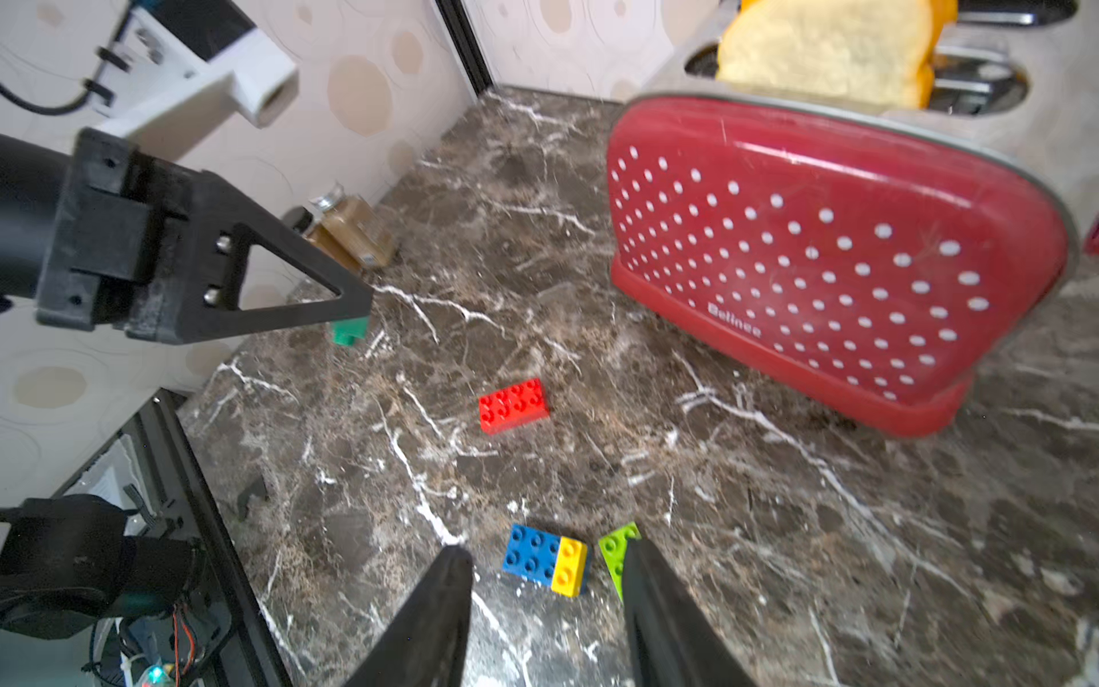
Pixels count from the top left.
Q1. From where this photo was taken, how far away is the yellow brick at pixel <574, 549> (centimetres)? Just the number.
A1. 28.3

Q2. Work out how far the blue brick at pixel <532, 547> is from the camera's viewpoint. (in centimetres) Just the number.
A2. 29.8

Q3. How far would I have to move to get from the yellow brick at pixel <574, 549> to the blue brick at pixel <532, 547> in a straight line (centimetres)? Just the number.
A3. 3.5

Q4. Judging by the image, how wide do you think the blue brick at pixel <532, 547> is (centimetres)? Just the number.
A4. 4.0

